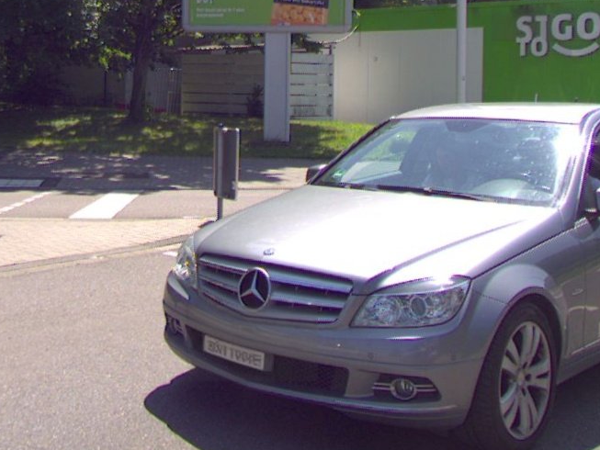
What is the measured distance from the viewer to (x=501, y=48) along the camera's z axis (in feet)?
86.8

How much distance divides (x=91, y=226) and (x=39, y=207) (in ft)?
6.95

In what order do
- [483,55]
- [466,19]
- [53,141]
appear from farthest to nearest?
[483,55]
[466,19]
[53,141]

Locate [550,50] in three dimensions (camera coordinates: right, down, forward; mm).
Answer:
(6459, -4480, 25654)

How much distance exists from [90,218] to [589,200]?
22.6 ft

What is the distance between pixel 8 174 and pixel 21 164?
1316 millimetres

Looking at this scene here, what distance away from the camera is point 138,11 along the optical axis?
75.2ft

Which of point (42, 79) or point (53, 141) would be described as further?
point (42, 79)

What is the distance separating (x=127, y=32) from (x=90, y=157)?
33.0ft

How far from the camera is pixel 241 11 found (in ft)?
68.3

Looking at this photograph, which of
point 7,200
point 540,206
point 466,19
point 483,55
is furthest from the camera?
point 483,55

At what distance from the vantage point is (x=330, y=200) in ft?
16.2

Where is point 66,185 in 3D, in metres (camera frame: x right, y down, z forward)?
(-4.00, -0.59, 15.47)

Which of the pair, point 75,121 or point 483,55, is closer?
point 75,121

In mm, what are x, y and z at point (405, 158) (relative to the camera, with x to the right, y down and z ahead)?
(687, -442, 6456)

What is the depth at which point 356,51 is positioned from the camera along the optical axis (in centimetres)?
2928

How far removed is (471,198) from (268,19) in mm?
16604

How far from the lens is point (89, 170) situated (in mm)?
16956

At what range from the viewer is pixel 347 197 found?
15.9 feet

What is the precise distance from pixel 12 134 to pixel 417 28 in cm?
1269

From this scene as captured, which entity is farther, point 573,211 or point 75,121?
point 75,121

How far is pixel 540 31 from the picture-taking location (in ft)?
84.3

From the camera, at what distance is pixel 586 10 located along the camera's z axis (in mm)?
24942
